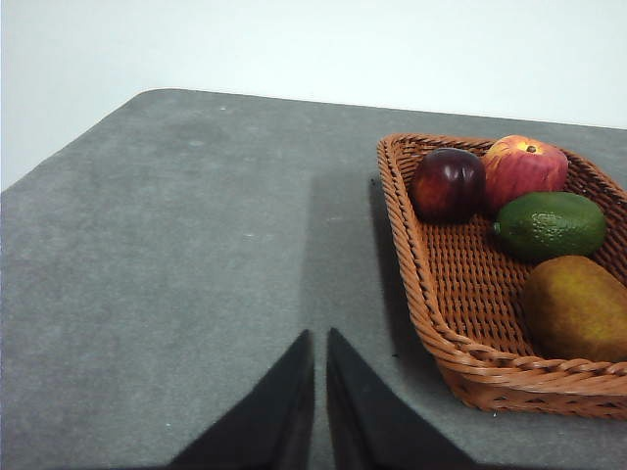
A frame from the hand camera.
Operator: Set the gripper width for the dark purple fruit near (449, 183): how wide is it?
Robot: 6.2 cm
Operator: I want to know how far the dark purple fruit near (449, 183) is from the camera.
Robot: 36.3 cm
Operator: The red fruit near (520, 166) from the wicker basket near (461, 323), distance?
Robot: 15.4 cm
